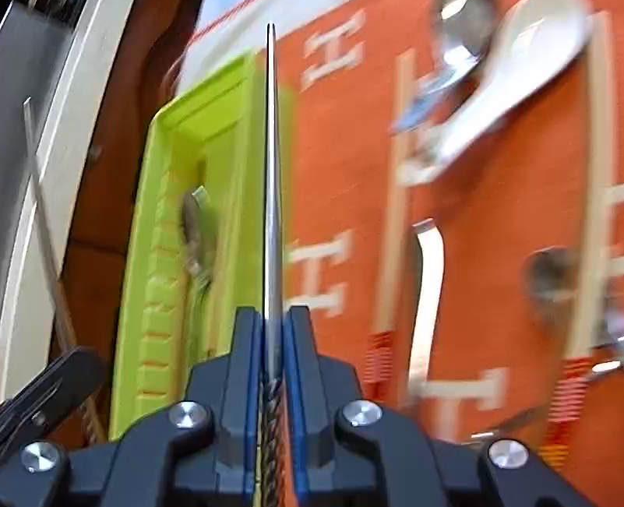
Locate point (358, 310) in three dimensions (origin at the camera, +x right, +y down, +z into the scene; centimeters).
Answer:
(2.3, 2.8, 23.6)

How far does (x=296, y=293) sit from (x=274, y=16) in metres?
0.227

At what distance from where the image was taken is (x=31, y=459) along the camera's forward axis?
0.064 meters

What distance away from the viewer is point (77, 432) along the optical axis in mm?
389

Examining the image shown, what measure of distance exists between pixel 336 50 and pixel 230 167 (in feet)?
0.373

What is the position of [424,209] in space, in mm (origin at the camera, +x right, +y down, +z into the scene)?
(54, -20, 223)

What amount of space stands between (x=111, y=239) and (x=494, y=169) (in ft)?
1.217

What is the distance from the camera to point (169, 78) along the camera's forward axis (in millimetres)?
509

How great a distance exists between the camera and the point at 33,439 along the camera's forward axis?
14.9 cm

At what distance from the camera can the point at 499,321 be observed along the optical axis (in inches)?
7.31

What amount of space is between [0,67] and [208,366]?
0.466 metres

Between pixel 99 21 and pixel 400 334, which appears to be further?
pixel 99 21

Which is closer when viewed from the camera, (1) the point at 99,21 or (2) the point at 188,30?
(1) the point at 99,21

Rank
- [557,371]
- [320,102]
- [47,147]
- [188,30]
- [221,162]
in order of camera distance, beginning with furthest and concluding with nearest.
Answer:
[188,30] > [47,147] > [221,162] > [320,102] > [557,371]

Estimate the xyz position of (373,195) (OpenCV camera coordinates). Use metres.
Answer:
(0.032, -0.030, 0.246)

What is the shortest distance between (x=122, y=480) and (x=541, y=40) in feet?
0.723

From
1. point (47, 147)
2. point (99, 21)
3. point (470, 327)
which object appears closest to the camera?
point (470, 327)

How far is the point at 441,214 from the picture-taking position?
21.6 cm

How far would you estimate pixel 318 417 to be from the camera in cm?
8.3

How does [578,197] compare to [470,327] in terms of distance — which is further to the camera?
[470,327]

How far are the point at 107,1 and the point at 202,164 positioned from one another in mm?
248

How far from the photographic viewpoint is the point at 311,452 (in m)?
0.078

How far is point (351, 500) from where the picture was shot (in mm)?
73
